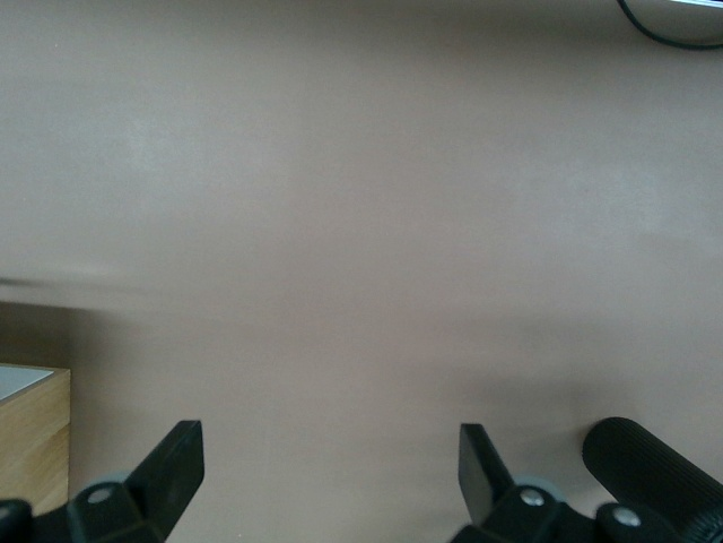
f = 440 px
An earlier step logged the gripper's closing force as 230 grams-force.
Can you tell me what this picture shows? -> A mostly bare, pale surface is seen from above, with black gripper parts along the bottom, part of a wooden box-like object at the left and a dark cable in the top right corner.
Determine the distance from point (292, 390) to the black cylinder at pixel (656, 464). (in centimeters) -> 45.1
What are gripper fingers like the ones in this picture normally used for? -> They are used for grasping and holding objects.
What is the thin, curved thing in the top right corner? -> A black cable
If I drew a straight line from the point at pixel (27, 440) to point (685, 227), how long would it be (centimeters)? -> 85.7
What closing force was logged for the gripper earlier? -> The logged closing force was 230 grams-force.
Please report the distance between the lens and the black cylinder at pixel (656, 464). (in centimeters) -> 50.7
